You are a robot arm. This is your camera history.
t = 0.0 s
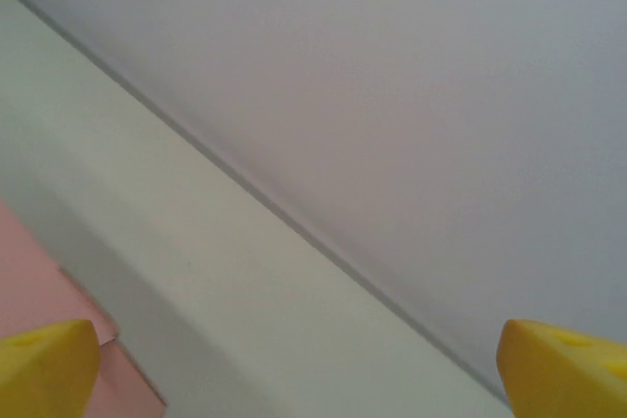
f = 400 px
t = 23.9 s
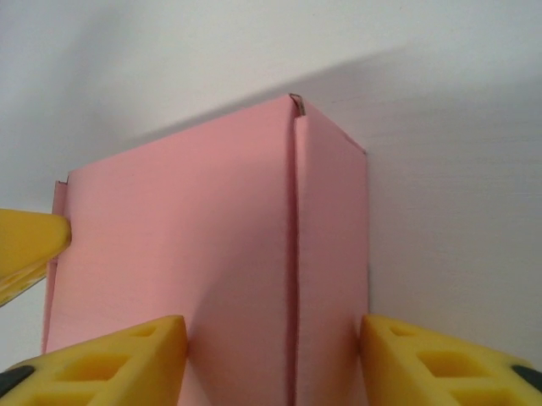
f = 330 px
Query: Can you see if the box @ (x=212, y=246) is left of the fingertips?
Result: Yes
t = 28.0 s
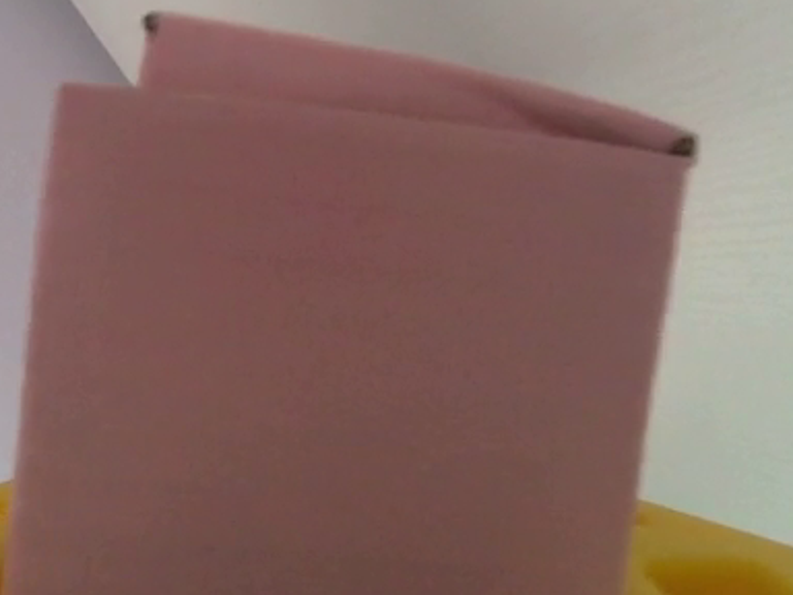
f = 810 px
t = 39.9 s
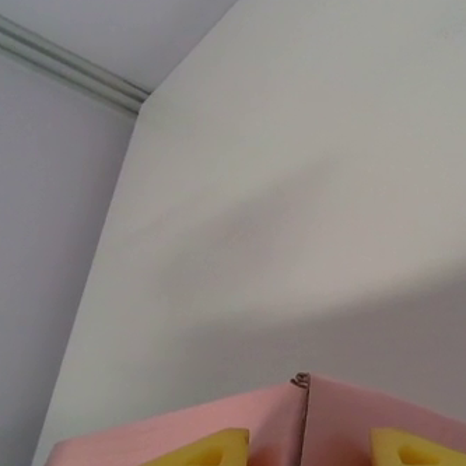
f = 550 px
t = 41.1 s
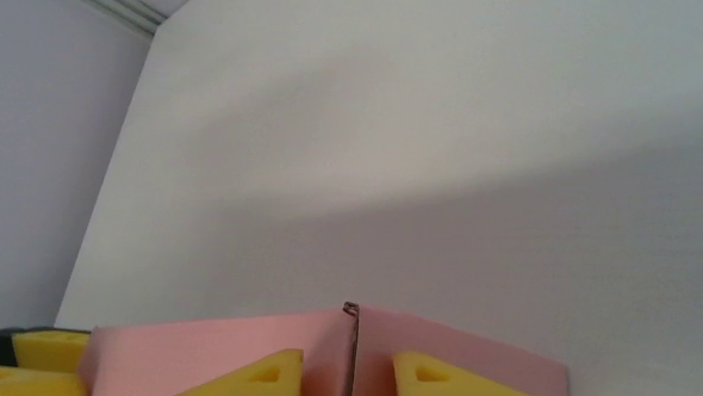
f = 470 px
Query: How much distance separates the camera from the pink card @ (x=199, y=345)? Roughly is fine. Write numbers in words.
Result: Five inches
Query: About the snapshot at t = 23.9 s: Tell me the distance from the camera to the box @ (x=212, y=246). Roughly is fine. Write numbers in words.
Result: Four inches
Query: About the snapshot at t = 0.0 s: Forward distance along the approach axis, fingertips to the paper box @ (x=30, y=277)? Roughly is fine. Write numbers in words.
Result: Three inches
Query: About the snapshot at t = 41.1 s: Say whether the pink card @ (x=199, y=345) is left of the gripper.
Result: Yes
